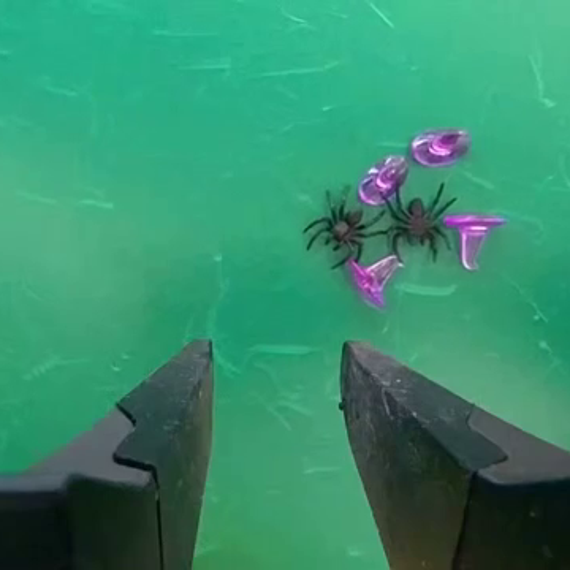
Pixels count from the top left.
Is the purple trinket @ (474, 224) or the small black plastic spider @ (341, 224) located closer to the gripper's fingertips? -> The small black plastic spider
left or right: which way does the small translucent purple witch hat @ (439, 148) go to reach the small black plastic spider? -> Left
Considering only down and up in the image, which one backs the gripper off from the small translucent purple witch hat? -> Down
